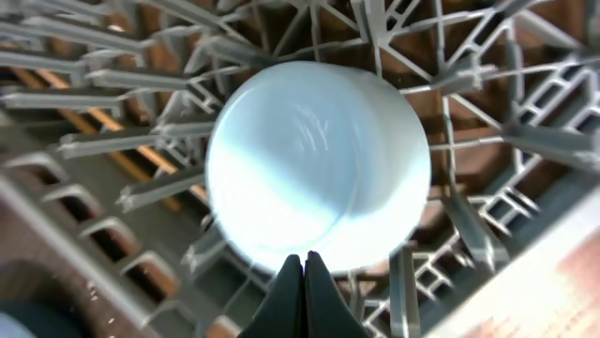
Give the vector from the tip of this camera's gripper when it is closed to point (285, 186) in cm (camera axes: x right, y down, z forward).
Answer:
(-0.5, -2.7, 3.7)

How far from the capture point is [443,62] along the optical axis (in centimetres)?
18.4

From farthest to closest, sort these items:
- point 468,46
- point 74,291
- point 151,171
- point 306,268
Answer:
point 74,291, point 151,171, point 468,46, point 306,268

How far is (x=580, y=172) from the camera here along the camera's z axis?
0.581ft

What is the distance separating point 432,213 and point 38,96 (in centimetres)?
28.6

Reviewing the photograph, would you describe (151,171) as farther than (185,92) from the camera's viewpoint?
Yes

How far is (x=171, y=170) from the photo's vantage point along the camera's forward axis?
0.252 m

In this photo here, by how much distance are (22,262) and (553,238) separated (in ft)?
1.706

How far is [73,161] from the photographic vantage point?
0.792 ft

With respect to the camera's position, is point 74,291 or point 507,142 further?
point 74,291

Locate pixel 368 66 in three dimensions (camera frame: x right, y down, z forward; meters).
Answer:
(0.048, -0.067, 0.201)

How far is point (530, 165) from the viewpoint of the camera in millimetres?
181

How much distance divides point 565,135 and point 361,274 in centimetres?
16.0

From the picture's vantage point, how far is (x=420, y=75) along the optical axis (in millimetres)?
191

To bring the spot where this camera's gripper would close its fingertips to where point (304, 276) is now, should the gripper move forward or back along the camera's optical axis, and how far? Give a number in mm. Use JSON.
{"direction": "back", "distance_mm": 18}

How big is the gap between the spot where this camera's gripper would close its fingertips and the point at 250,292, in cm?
16.5

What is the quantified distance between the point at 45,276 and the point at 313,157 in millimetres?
403

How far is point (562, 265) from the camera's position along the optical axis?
0.200 m

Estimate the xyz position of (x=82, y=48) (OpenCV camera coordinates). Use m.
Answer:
(-0.194, -0.107, 0.271)

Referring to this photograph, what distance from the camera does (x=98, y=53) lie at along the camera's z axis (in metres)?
0.253

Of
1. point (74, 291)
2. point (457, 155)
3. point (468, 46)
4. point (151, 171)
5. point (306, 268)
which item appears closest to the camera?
point (306, 268)

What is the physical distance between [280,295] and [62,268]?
39.5cm

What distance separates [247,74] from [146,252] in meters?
0.148

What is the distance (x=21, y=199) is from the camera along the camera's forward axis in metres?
0.198

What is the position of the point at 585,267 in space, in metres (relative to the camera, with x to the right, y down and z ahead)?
(0.188, 0.065, 0.197)

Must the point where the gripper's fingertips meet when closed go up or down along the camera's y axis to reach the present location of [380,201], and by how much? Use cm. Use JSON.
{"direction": "up", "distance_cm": 2.0}

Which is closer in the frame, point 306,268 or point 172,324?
point 306,268
